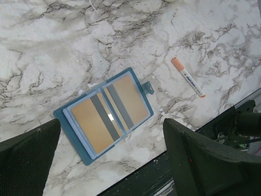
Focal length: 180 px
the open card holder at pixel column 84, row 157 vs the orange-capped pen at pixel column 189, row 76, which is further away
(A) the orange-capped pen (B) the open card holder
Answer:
A
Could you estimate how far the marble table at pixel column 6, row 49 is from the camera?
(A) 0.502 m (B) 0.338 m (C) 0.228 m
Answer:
C
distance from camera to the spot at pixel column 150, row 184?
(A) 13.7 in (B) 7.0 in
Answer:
A
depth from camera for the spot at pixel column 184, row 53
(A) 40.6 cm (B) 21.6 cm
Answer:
A
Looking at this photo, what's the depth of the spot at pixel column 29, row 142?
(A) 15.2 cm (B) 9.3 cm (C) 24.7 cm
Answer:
B
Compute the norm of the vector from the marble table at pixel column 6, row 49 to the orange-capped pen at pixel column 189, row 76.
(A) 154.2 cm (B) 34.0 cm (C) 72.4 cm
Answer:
B
